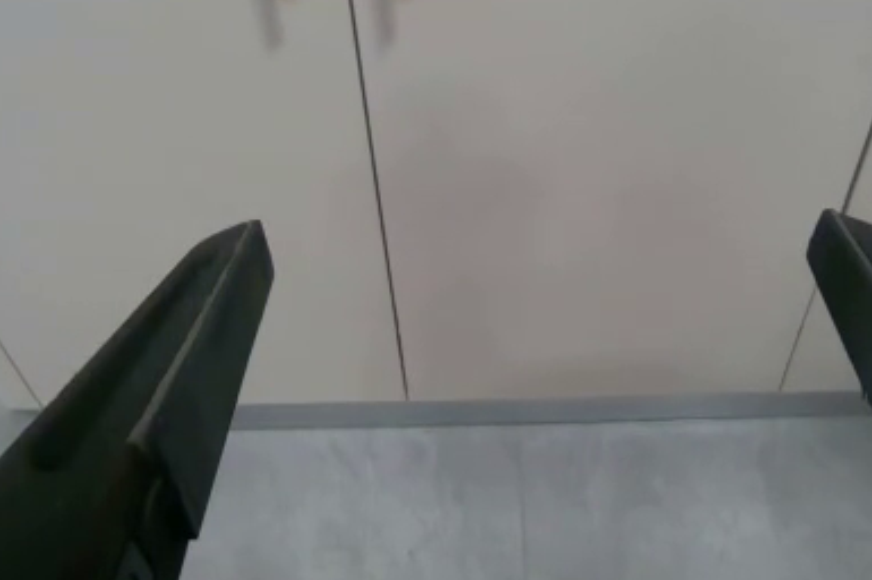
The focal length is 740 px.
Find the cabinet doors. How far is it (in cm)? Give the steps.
Position in the image: (628, 128)
Endpoints: (374, 128), (864, 128)
Size in the image = 864 - 374 = 490 px
True size ≈ 38.3 cm
Distance from the camera = focal length * true size / size in the image = 740 * 38.3 / 490 = 57.8 cm
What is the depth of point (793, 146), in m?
0.584
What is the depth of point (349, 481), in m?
0.816
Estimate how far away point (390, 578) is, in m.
0.732
